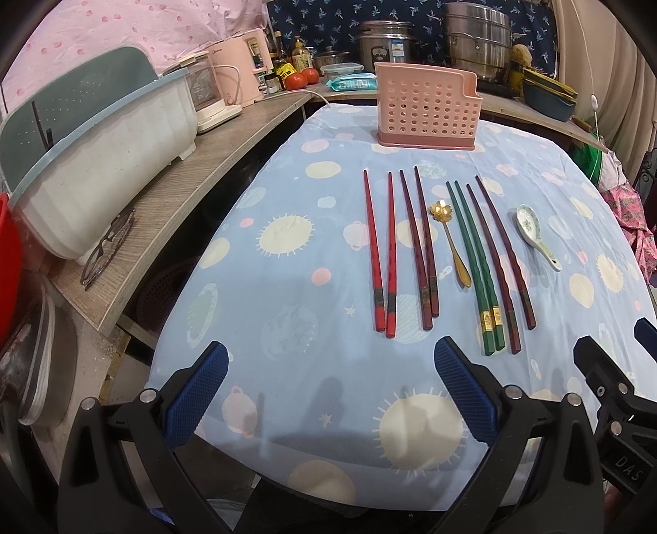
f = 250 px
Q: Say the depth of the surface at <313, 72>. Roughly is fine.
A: 31 in
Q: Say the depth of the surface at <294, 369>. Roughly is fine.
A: 7 in
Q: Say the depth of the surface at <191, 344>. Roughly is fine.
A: 8 in
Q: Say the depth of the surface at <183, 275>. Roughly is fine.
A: 21 in
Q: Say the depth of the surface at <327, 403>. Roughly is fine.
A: 7 in
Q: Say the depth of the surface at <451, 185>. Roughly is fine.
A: 12 in
